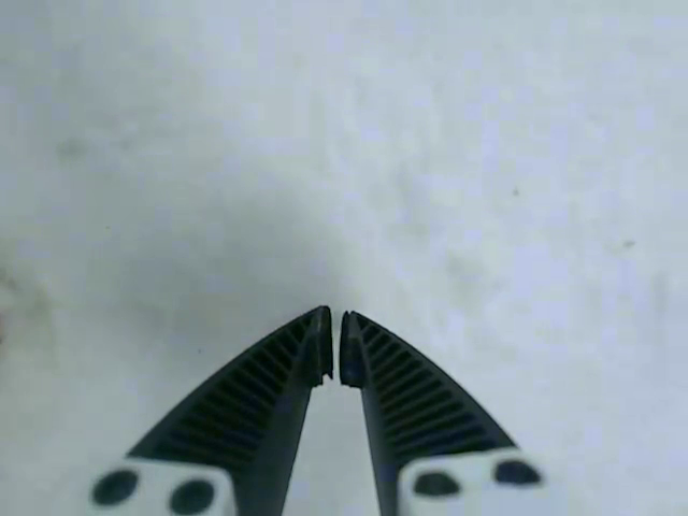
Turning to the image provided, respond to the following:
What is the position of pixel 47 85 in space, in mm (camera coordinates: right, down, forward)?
(-70, -39, 110)

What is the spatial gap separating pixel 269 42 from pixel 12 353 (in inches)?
4.40

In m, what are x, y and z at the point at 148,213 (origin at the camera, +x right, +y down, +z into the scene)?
(-0.051, -0.011, 0.120)

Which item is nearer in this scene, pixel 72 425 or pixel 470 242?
pixel 470 242

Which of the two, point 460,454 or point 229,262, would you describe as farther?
point 229,262

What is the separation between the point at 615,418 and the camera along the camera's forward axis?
0.134m

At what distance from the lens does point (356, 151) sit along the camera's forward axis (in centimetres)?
11.2

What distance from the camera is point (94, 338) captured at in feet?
0.438

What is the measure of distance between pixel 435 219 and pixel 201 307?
0.065m

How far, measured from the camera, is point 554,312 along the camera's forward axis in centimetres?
12.3

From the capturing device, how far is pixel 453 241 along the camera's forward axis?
0.118m

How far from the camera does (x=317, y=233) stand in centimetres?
11.9

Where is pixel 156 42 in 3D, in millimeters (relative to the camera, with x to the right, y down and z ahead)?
(-43, -47, 106)

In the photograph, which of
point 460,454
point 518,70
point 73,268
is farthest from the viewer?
point 73,268

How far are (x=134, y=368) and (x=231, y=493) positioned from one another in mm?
75

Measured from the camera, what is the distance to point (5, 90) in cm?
11.1

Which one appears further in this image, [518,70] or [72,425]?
[72,425]

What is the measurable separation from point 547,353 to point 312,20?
3.89 inches

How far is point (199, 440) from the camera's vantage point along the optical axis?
86 mm

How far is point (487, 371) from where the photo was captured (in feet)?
0.428

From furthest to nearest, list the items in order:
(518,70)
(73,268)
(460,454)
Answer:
(73,268) > (518,70) > (460,454)

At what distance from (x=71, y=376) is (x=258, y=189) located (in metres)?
0.080

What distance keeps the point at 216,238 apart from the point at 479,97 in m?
0.070
